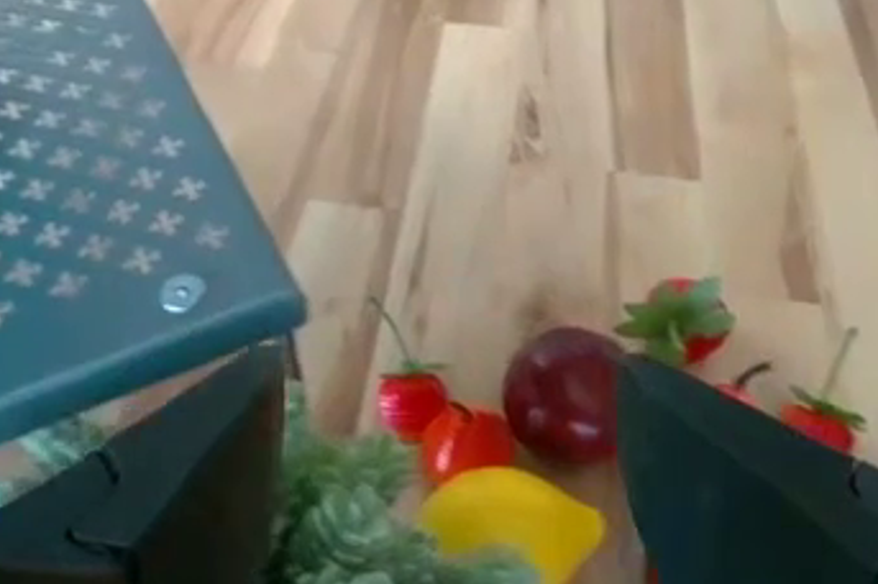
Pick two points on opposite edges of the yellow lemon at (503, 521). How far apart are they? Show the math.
Physical size ≈ 5.0 cm
Endpoints: (441, 490), (583, 562)
Size in pixels = sqrt((583 - 441)^2 + (562 - 490)^2) = 159 px
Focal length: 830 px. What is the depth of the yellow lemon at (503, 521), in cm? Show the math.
Depth = focal length * physical size / size in pixels = 830 * 5.0 / 159 = 26.1 cm
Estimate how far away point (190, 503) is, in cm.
6.8
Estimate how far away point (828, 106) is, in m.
0.433
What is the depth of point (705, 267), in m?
0.362
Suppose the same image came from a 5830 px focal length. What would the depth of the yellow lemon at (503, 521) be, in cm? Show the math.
Depth = focal length * physical size / size in pixels = 5830 * 5.0 / 159 = 183.3 cm
